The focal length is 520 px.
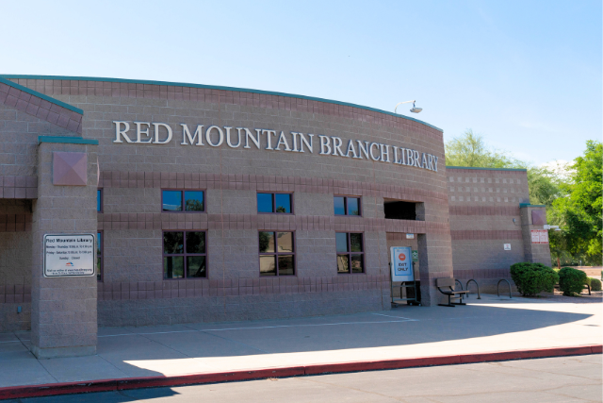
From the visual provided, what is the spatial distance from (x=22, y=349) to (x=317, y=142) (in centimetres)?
1093

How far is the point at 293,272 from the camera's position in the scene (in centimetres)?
1739

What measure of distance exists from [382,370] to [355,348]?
1.64 meters

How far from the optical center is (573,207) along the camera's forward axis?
39.1 m

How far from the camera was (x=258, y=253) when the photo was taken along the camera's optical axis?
55.0 feet

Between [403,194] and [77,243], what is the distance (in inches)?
507

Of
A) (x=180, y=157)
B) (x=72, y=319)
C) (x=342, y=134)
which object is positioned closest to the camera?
(x=72, y=319)

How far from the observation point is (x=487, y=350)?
35.8ft

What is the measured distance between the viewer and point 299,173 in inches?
699

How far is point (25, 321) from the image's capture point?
14344 millimetres

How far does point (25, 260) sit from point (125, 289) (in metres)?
2.77

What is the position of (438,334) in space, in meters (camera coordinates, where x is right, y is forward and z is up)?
(3.49, 13.38, -3.38)

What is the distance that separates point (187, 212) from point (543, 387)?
36.1 feet

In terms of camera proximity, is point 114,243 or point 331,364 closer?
point 331,364

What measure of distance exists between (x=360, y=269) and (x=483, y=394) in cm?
1140

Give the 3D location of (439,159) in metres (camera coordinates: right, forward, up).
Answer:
(6.05, 23.02, 1.86)

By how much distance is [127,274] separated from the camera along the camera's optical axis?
1507cm

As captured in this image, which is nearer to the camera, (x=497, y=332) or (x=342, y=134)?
(x=497, y=332)

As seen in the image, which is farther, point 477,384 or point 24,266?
point 24,266

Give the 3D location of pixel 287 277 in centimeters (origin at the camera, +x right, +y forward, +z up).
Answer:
(-45, 1712, -249)

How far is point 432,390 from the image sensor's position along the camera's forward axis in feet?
25.7

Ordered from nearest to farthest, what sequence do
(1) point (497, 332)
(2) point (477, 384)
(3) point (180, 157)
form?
(2) point (477, 384) → (1) point (497, 332) → (3) point (180, 157)

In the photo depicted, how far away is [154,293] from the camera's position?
50.1 ft
